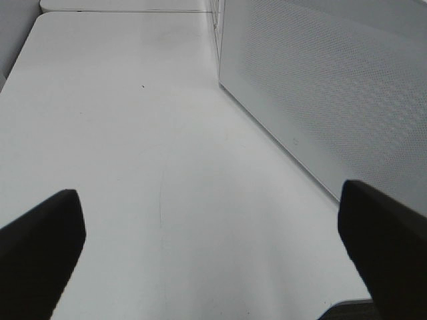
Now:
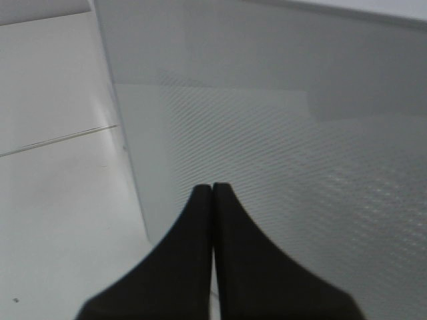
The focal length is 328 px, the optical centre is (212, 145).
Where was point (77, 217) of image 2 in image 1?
[178, 59]
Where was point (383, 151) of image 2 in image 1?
[330, 19]
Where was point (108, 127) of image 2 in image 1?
[205, 11]
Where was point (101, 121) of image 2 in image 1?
[202, 6]
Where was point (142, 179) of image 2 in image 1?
[226, 34]
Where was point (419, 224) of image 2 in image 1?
[337, 55]
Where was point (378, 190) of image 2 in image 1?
[326, 38]
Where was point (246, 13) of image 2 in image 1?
out of view
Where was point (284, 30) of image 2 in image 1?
out of view
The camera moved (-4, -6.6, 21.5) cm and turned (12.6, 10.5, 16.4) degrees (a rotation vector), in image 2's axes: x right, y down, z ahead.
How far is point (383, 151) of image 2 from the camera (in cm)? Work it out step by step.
Match in image 1: (330, 19)
Lens distortion: small
Corrected for the turn = (330, 19) rotated by (-12.6, -10.5, -16.4) degrees = (235, 82)
Disparity in x = 235 − 383 = -148 px
Pixels from centre = 235 − 212 = 23 px
Depth = (focal length × move right − pixels from centre × move ahead) ÷ disparity = (328 × (-4) − 23 × 21.5) ÷ (-148) = (-1312 − 494.5) ÷ (-148) = -1806.5 ÷ (-148) = 12.2 cm
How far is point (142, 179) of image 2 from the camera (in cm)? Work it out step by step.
Match in image 1: (226, 34)
Lens distortion: small
Corrected for the turn = (226, 34) rotated by (-12.6, -10.5, -16.4) degrees = (146, 117)
Disparity in y = 117 − 179 = -62 px
Pixels from centre = 117 − 145 = -28 px
Depth = (focal length × move down − pixels from centre × move ahead) ÷ disparity = (328 × (-6.6) − (-28) × 21.5) ÷ (-62) = (-2164.8 − (-602)) ÷ (-62) = -1562.8 ÷ (-62) = 25.2 cm
